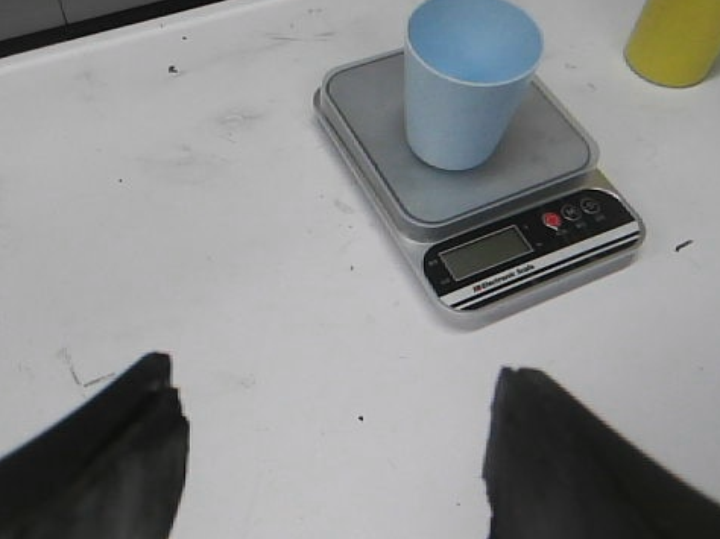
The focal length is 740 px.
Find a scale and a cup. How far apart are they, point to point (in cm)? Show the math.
Scale: at (500, 236), depth ≈ 44.8 cm
Cup: at (474, 46), depth ≈ 44.4 cm
Gap in the image plane ≈ 11.4 cm
Depth gap = 44.8 − 44.4 = 0.4 cm
Distance = √(gap in the image plane² + depth gap²) = √(11.4² + 0.4²) = 11.4 cm
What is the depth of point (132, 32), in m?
0.57
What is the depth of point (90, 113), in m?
0.52
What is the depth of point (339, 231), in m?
0.47
